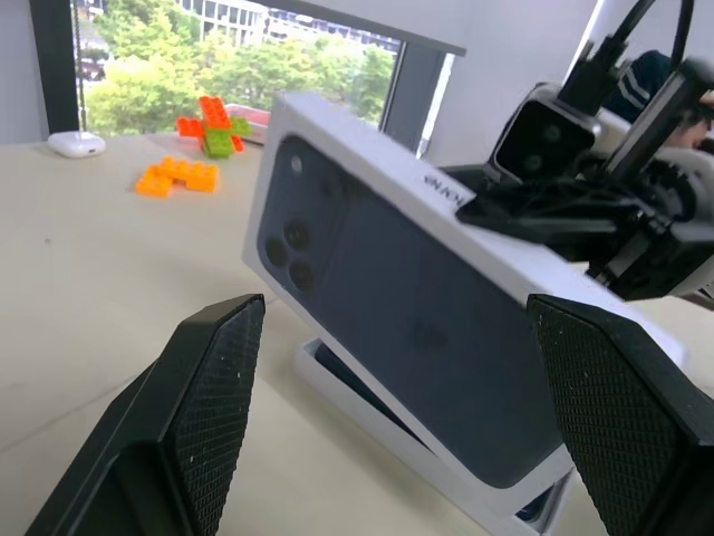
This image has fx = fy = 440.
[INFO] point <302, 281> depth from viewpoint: 21.7 centimeters.
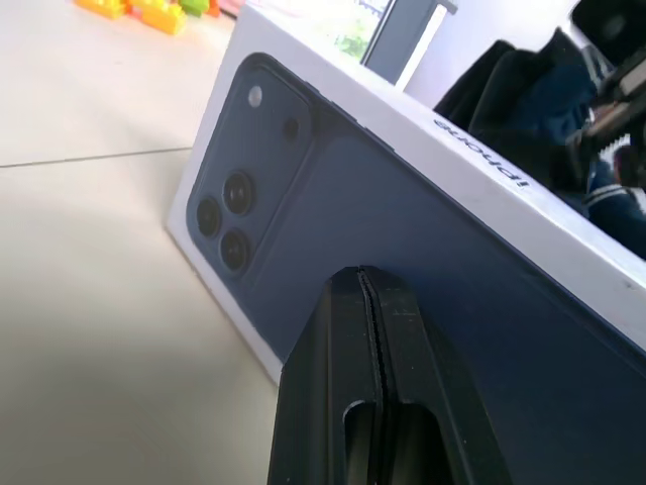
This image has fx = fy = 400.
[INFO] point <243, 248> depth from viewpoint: 13.7 centimeters.
